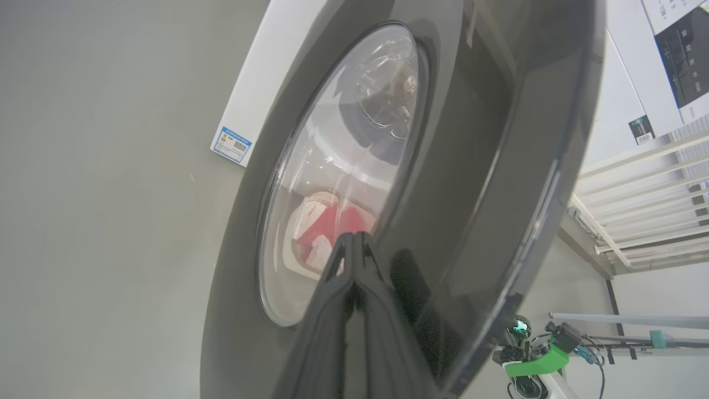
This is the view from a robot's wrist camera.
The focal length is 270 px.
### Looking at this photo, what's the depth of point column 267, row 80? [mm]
I'd estimate 488 mm.

